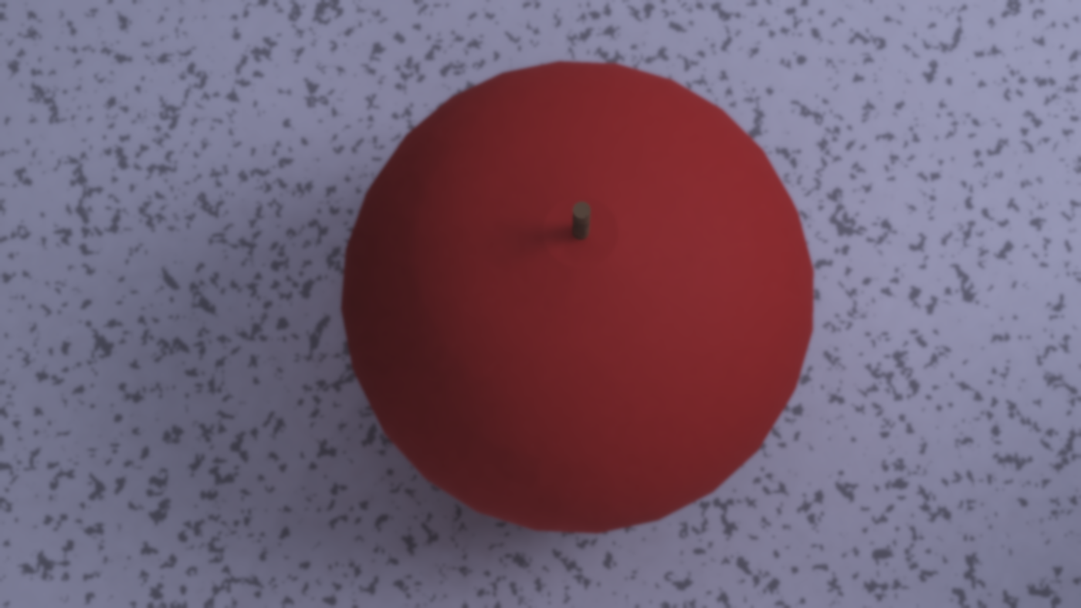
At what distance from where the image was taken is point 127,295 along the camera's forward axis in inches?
13.92

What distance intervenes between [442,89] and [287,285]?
0.05 m

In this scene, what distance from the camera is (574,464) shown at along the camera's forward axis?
0.29 meters

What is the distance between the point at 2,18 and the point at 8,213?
39mm

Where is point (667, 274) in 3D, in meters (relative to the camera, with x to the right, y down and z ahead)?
(0.019, -0.004, 0.282)

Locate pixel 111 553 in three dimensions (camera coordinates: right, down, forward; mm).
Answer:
(-76, 44, 341)

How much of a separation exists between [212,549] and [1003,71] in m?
0.17

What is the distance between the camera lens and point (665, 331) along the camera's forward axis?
282 mm

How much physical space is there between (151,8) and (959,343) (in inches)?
6.46

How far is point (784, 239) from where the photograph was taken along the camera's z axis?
0.30 metres

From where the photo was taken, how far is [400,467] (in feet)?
1.13

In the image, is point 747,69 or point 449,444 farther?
point 747,69

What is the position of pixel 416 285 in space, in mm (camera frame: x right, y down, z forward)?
(-18, -3, 288)

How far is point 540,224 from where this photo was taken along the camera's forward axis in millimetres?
283

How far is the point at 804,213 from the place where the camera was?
35.7cm

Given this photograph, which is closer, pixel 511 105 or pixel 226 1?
pixel 511 105

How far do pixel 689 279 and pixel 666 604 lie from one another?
3.09 inches

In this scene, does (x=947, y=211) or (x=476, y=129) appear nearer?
(x=476, y=129)

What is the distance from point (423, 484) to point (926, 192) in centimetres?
10.7

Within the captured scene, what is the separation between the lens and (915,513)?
13.48 inches

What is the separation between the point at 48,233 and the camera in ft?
1.17
